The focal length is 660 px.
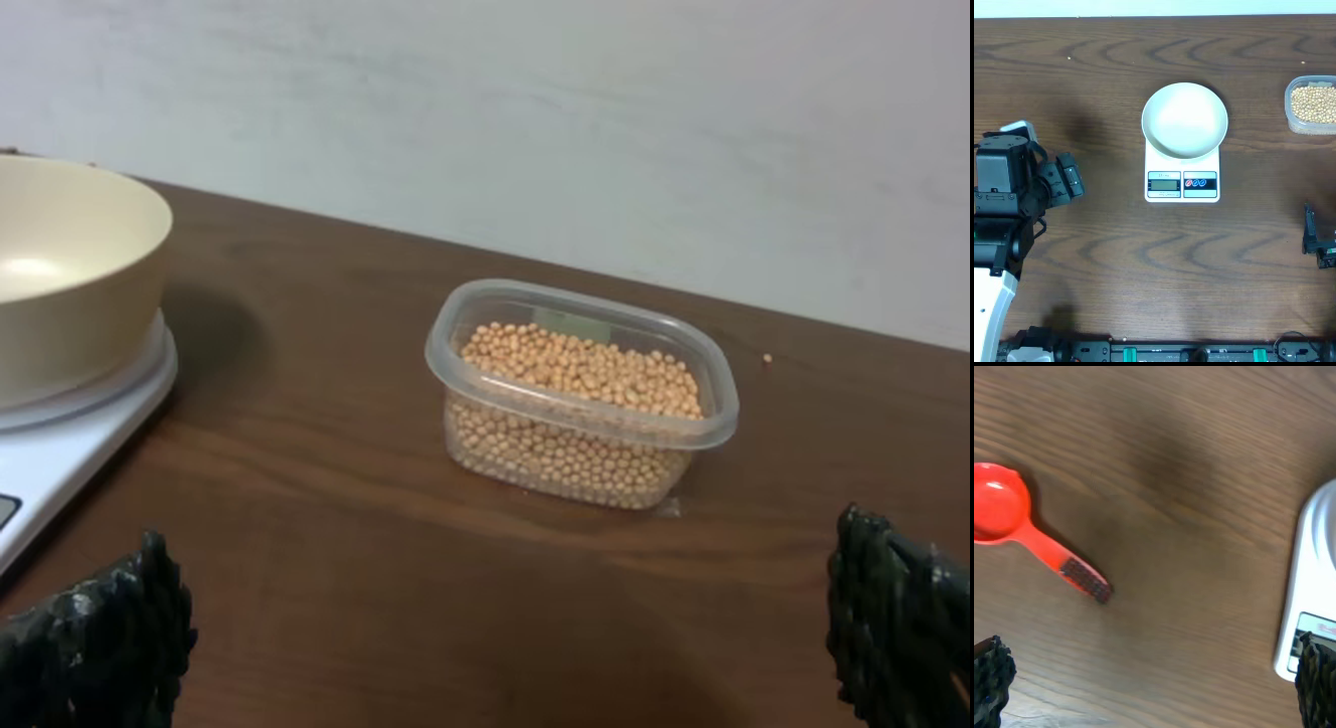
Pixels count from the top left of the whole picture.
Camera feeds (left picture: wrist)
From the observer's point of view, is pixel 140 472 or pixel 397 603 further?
pixel 140 472

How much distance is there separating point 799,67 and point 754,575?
40.5cm

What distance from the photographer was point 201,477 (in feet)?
1.052

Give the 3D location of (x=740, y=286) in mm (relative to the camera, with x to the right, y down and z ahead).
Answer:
(241, -73, 613)

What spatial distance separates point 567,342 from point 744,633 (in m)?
0.176

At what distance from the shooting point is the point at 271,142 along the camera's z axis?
587 mm

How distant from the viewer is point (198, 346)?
41.0 centimetres

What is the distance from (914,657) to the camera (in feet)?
0.234

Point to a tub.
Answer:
[456,385]

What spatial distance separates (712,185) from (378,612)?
459 mm

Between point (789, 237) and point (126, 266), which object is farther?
point (789, 237)

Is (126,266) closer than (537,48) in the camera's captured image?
Yes

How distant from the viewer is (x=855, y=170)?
1.801ft

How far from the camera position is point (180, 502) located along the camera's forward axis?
306 millimetres

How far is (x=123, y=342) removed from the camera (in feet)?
0.997

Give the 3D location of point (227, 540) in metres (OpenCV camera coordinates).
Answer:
(-0.115, 0.079, 0.292)

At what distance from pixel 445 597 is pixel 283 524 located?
3.27 inches

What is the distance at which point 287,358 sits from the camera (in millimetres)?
416
